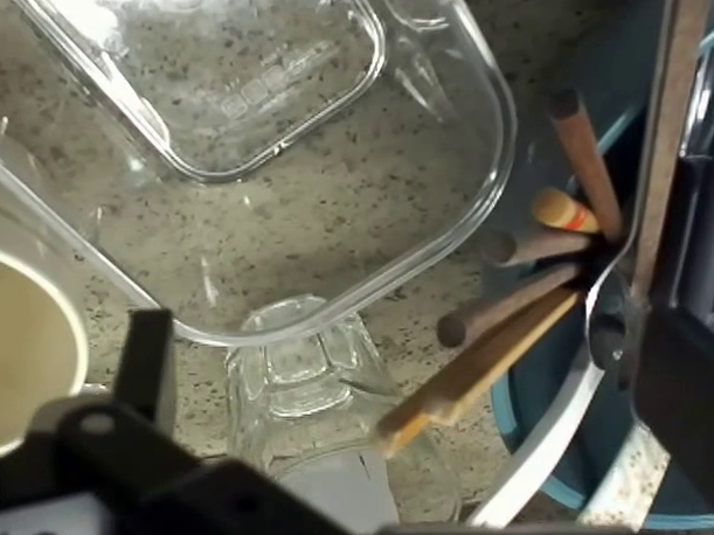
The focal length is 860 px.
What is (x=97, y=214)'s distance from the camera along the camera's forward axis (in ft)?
1.10

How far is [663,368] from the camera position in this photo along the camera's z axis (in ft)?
0.53

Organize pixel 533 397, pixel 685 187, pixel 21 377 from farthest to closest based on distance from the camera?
pixel 533 397 → pixel 21 377 → pixel 685 187

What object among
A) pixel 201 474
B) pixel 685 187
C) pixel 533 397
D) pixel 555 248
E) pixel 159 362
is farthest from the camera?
pixel 533 397

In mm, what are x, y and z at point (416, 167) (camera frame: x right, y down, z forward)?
(24, -42, 364)

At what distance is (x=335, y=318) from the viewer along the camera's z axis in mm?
292

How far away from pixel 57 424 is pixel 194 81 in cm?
22.2

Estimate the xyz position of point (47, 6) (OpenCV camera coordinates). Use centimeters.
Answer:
(-10.6, -9.0, 28.2)

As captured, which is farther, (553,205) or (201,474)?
(553,205)

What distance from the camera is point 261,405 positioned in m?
0.36

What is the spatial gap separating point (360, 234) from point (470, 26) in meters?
0.15

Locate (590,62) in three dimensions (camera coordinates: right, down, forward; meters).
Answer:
(0.079, -0.070, 0.305)

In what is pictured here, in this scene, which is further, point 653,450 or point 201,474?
point 653,450

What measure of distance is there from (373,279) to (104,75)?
12.3cm

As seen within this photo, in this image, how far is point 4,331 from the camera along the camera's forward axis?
301 millimetres

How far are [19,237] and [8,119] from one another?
8.2 centimetres

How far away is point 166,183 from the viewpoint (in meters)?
0.34

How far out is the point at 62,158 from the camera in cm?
31.6

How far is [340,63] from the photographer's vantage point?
326 mm

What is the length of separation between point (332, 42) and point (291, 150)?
0.05 meters

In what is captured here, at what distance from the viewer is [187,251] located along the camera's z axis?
35.7cm

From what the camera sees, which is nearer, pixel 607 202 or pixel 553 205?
pixel 553 205

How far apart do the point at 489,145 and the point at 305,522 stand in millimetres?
202
